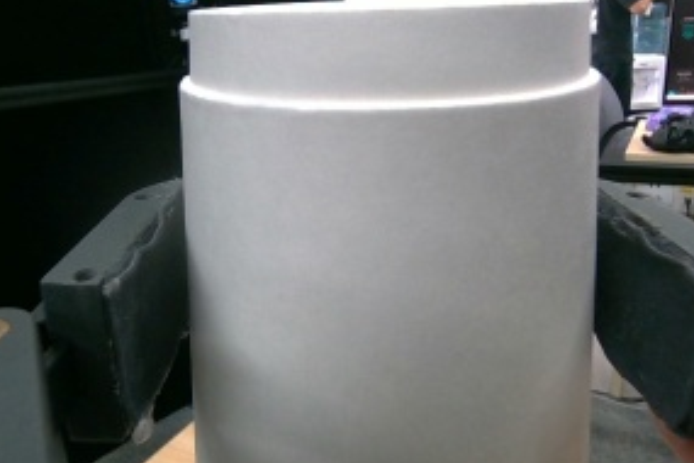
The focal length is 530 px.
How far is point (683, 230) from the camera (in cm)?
7.6
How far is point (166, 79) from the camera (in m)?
1.292
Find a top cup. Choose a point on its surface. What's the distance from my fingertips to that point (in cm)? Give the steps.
Where the fingertips would meet: pixel (381, 213), depth ≈ 11.2 cm
Top cup: pixel (390, 244), depth ≈ 6.1 cm
Ahead = object depth − fingertip depth = 6.1 − 11.2 = -5.1 cm
Right of the fingertips ≈ -0.3 cm
Down from the fingertips ≈ 0.1 cm
Total distance = √(ahead² + right² + down²) = √((-5.1)² + (-0.3)² + 0.1²) = 5.1 cm
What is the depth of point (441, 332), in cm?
6.4
